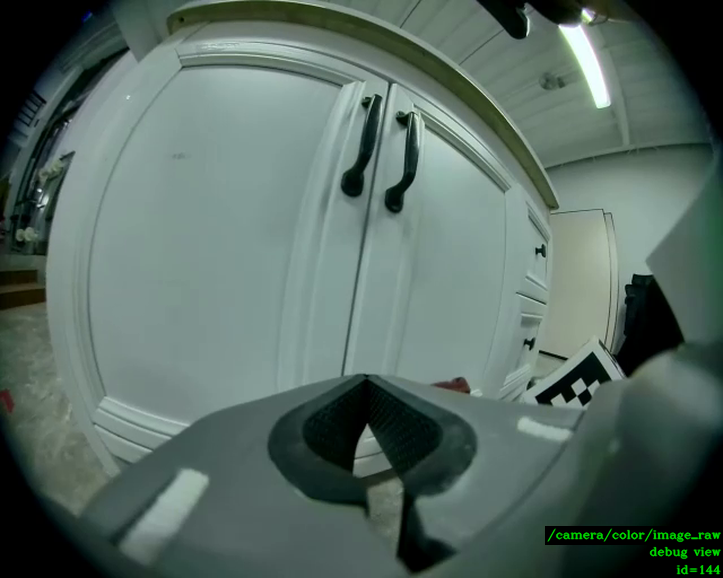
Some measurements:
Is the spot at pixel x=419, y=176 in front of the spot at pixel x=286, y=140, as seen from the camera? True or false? false
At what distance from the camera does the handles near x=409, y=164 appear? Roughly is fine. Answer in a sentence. The estimated depth of the handles near x=409, y=164 from the camera is 11 centimetres.
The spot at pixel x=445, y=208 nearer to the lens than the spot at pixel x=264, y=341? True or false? false
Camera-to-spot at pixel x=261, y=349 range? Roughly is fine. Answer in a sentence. The estimated depth of the spot at pixel x=261, y=349 from the camera is 11 centimetres.
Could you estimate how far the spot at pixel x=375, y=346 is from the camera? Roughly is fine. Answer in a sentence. Along the camera's viewing axis, the spot at pixel x=375, y=346 is 14 centimetres out.
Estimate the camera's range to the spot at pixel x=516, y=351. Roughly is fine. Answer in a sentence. The distance between the lens and the spot at pixel x=516, y=351 is 28 centimetres.
